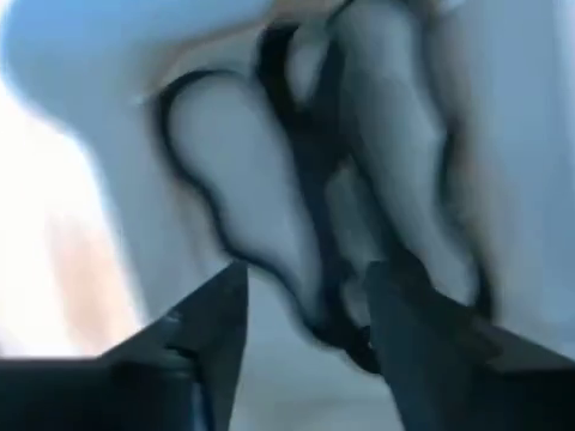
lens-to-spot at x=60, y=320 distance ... 23 centimeters
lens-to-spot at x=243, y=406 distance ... 19 centimeters
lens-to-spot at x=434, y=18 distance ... 15 centimeters
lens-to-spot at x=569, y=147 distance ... 15 centimeters
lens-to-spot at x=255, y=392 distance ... 20 centimeters
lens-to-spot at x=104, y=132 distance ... 20 centimeters
